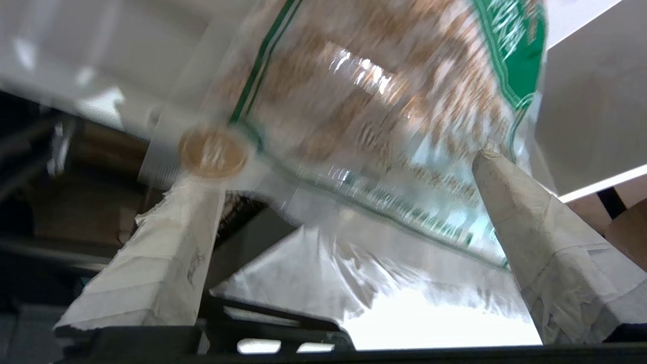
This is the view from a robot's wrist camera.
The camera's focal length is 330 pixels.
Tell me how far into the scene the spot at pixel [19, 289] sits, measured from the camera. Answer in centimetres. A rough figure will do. 19
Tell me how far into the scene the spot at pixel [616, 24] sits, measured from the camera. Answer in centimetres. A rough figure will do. 29
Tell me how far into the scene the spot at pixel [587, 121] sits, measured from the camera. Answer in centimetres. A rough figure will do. 28
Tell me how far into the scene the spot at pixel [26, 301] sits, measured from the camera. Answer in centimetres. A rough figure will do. 18
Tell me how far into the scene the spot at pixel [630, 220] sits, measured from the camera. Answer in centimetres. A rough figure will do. 55
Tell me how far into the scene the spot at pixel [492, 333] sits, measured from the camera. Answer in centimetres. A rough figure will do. 87
